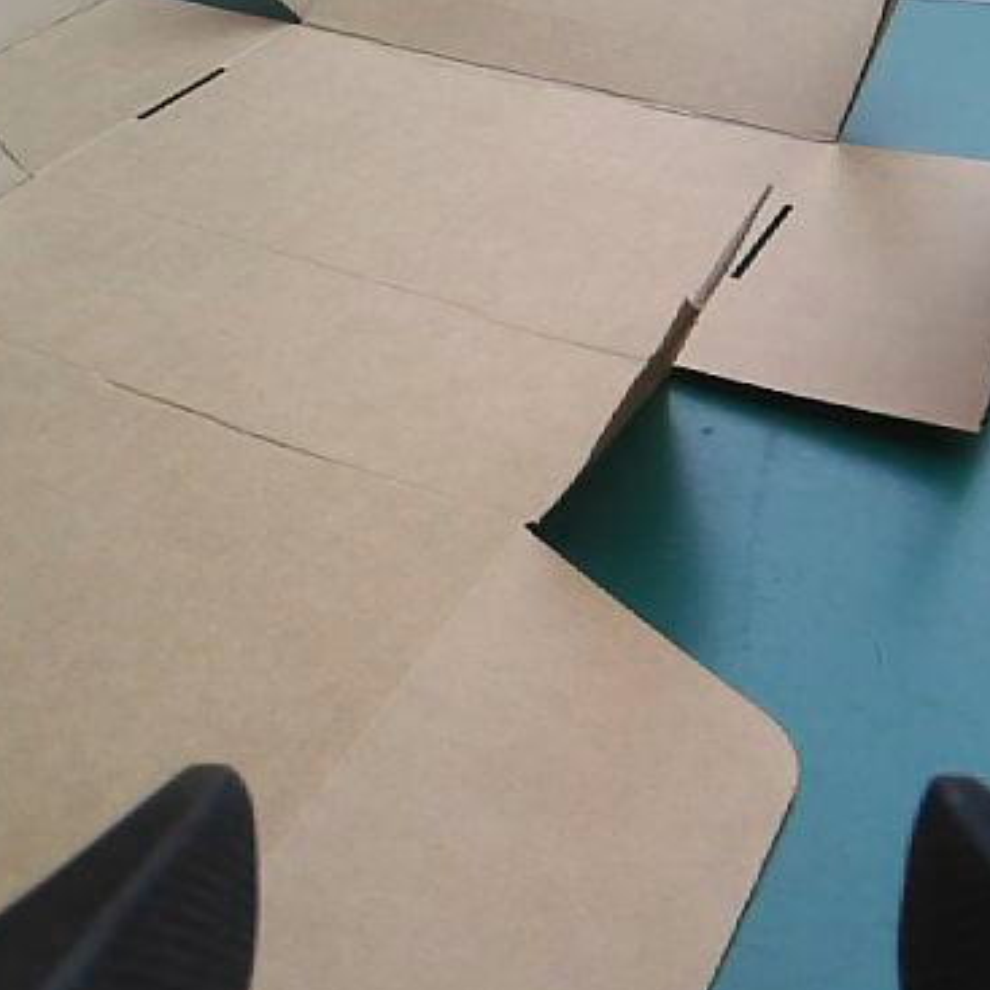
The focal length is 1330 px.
Tell me whether the jaws would still fall short of the box at pixel x=246, y=419 once pushed 730 mm along their axis. Answer yes or no.
No.

Test item: indicate whether the box at pixel x=246, y=419 is located left or right of the gripper.
Left.

